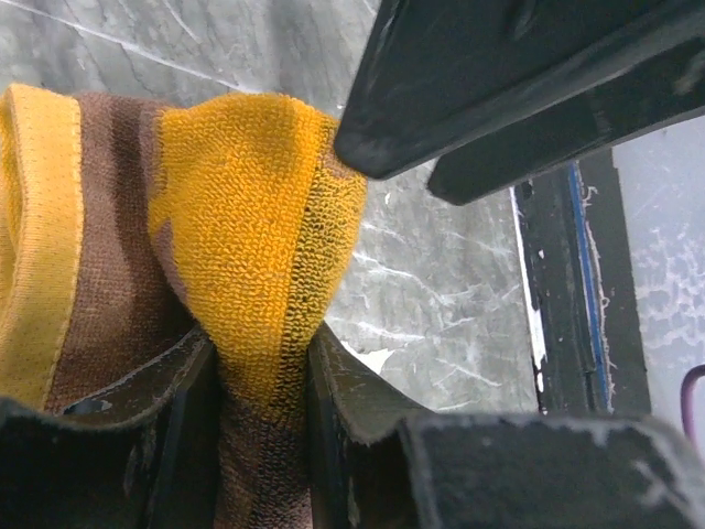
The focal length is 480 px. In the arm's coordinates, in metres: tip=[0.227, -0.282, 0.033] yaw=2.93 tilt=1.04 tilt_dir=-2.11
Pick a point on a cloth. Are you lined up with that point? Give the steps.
Cloth: pixel (176, 212)
Going straight down, the gripper lands at: (230, 319)
Offset right in the image ≈ -0.037 m
Offset up in the image ≈ 0.028 m
Image right, in the arm's axes = (cos(yaw), sin(yaw)) = (cos(2.93), sin(2.93)) = (-0.978, 0.210)
Image up, in the arm's axes = (-sin(yaw), cos(yaw)) = (-0.210, -0.978)
Move = offset right × image right + offset up × image up = -0.037 × (-0.978, 0.210) + 0.028 × (-0.210, -0.978) = (0.030, -0.035) m
Target = tip + move = (0.227, -0.282) + (0.030, -0.035) = (0.257, -0.317) m
Distance to move = √(0.030² + (-0.035)²) = 0.046 m
Lined up (within 0.02 m)? 0.046 ≥ 0.02, so no
